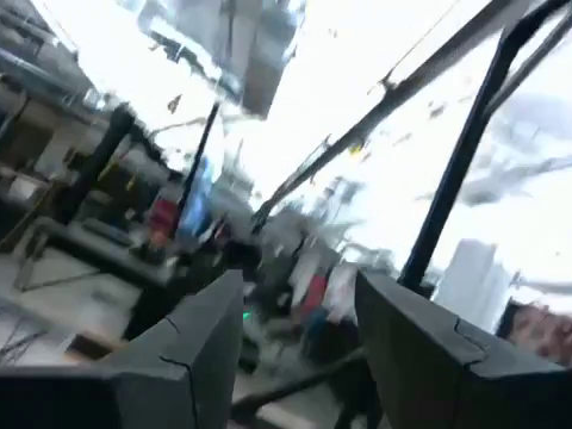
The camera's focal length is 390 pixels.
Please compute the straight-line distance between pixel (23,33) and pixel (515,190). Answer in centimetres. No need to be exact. Just about 548 centimetres.
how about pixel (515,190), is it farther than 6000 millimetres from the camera No
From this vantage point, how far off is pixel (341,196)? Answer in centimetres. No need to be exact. Maybe 453 centimetres.
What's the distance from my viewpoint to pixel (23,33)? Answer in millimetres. It's 4274 millimetres away.
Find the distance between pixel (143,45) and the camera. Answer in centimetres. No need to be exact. 420 centimetres, roughly.
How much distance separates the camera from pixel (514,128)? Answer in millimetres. Close to 3268 millimetres.
